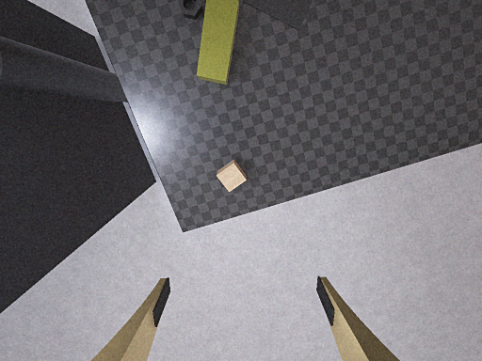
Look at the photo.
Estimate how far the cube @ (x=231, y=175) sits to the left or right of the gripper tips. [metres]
0.02 m to the left
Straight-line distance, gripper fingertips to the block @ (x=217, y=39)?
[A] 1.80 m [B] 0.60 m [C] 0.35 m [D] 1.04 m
C
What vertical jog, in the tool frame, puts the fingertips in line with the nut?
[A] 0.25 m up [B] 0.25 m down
A
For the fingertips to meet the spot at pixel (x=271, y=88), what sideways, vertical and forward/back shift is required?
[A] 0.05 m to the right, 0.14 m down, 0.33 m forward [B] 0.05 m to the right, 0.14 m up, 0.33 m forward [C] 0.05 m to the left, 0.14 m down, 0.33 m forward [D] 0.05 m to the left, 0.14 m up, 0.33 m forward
B
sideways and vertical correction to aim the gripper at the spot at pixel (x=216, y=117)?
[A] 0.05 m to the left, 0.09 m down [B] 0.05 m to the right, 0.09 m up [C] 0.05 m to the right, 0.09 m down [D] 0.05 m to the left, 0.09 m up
D
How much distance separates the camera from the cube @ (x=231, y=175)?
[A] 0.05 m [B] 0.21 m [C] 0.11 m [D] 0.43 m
D
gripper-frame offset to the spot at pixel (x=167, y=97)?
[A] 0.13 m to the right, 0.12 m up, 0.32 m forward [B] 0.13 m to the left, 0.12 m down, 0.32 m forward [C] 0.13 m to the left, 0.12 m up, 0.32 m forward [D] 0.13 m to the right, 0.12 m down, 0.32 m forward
C
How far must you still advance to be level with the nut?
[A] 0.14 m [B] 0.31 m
B
